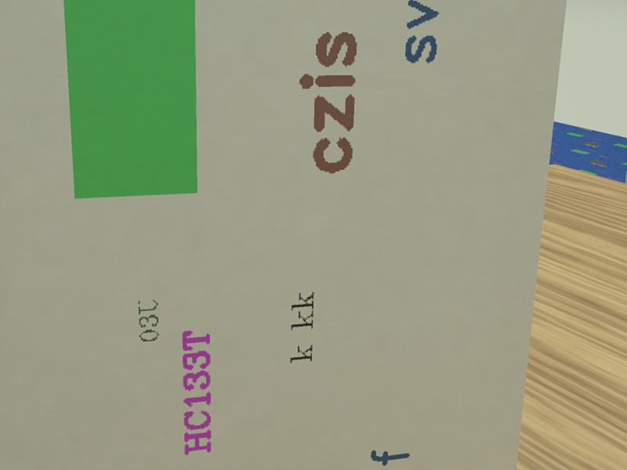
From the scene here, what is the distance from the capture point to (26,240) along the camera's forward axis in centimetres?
20.8

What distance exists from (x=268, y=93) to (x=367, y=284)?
0.188ft

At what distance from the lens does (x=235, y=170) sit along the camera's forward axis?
0.217 meters

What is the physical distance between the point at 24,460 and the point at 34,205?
6.6cm

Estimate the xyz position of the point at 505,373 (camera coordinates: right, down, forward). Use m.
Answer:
(0.055, 0.039, 0.256)

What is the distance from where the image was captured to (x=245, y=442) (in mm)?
240

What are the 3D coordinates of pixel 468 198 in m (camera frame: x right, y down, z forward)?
(0.040, -0.010, 0.236)

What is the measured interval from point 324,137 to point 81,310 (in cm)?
7.2

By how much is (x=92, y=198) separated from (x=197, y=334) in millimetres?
44

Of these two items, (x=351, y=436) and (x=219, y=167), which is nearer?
(x=219, y=167)

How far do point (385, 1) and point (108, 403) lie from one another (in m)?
0.120

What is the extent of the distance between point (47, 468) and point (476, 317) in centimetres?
11.9

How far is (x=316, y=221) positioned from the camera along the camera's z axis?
0.743 feet

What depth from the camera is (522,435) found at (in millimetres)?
372

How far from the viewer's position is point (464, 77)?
0.740 feet

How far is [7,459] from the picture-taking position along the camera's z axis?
223mm

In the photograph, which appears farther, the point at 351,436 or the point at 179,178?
the point at 351,436

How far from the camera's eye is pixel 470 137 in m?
0.231

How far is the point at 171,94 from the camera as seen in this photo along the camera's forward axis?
20.7cm

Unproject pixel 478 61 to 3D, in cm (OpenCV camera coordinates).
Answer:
(4.1, -4.3, 22.5)
